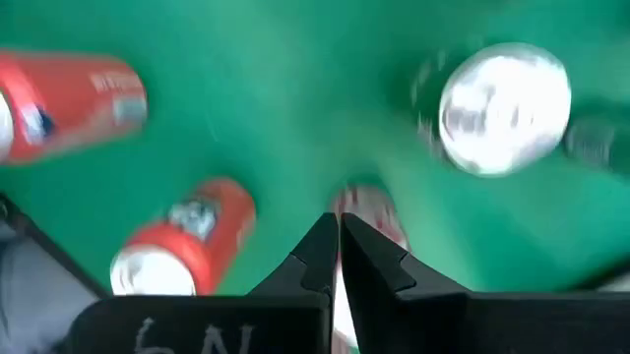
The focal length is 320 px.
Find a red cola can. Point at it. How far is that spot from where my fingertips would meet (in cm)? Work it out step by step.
Where the fingertips would meet: pixel (344, 229), depth ~ 10.9 cm
Red cola can: pixel (73, 96), depth ~ 20.0 cm
Forward = object depth - fingertip depth = 20.0 - 10.9 = 9.1 cm
Right of the fingertips ~ -16.2 cm
Down from the fingertips ~ -6.8 cm
Straight-line distance = sqrt(forward**2 + right**2 + down**2) = sqrt(9.1**2 + (-16.2)**2 + (-6.8)**2) = 19.8 cm
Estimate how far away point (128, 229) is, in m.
0.328
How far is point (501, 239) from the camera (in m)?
0.285
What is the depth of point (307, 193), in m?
0.294
